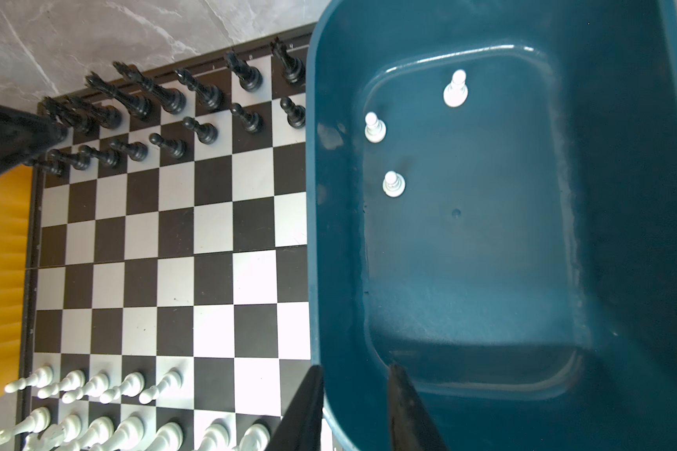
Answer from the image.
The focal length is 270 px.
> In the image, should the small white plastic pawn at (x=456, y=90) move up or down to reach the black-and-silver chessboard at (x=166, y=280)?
Down.
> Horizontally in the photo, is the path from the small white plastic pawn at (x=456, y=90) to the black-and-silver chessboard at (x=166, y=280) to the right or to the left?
Left.
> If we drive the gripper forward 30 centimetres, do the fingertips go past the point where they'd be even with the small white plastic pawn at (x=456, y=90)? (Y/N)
Y.
